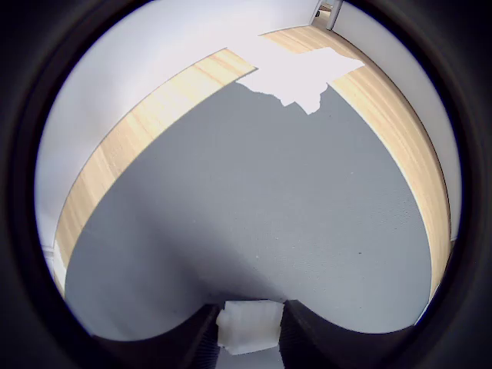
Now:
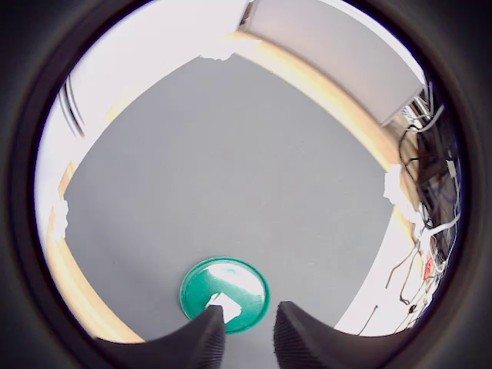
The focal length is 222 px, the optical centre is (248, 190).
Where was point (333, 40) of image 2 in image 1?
out of view
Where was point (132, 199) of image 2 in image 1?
out of view
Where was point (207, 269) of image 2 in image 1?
out of view
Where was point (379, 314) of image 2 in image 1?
out of view
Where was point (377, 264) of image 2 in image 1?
out of view
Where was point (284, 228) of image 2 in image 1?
out of view
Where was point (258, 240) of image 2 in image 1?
out of view
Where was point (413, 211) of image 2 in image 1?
out of view
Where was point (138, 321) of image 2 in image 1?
out of view
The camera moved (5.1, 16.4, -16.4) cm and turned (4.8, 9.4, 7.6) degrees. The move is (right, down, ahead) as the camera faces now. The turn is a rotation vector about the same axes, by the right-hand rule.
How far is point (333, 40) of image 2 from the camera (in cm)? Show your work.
In image 1: out of view, so can't triangulate
Depth ≈ 22.3 cm
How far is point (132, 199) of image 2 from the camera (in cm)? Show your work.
In image 1: out of view, so can't triangulate
Depth ≈ 19.3 cm
